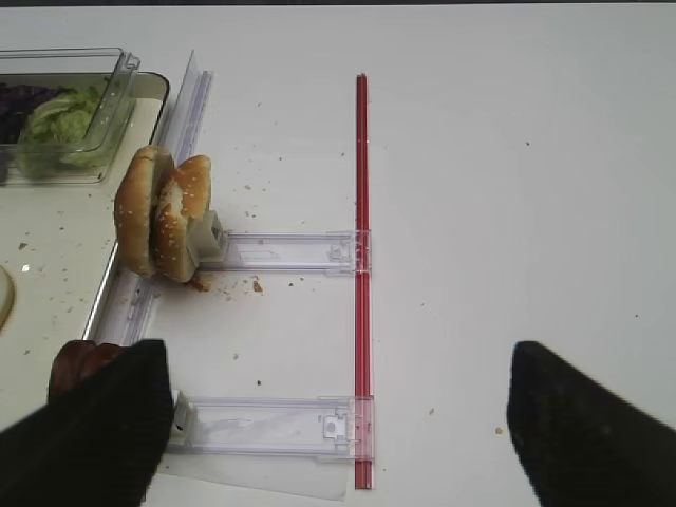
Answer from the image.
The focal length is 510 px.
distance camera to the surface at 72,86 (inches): 20
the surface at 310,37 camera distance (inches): 23
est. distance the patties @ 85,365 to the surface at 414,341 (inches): 8
